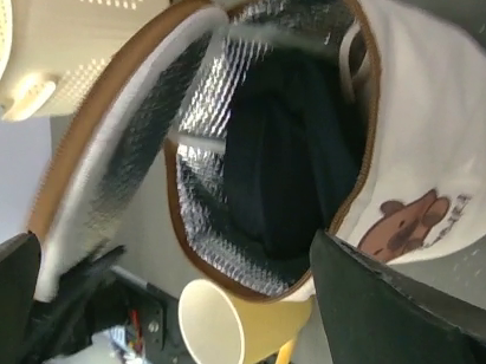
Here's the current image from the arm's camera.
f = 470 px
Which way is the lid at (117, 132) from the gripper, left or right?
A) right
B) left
B
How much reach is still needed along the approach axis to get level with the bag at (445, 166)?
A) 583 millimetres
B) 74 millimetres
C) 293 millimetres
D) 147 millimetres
B
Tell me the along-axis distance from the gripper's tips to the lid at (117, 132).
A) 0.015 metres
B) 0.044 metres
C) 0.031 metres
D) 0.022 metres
B
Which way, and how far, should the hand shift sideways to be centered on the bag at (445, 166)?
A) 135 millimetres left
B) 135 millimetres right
B
